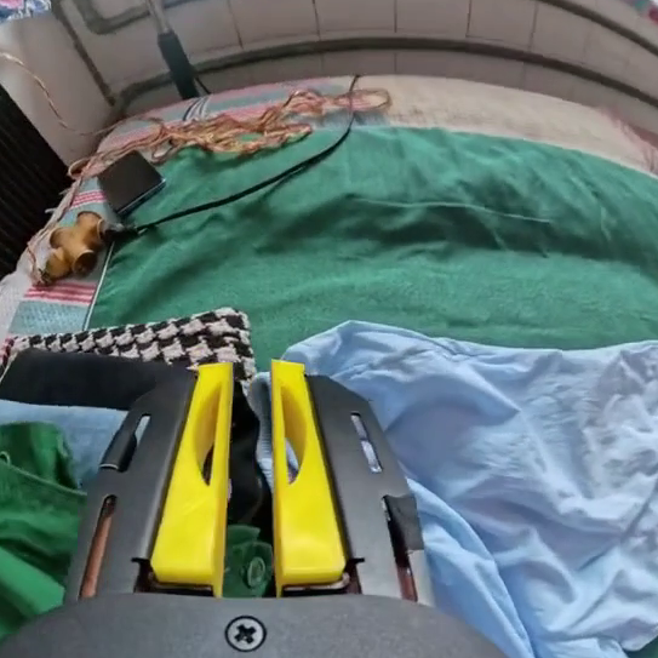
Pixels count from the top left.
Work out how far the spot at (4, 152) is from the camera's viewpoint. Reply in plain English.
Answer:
It's about 50.4 cm away.
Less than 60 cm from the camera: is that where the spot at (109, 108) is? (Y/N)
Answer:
N
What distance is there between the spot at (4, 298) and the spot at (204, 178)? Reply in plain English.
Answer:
Close to 46.4 cm.
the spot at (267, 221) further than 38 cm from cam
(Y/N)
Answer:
Y
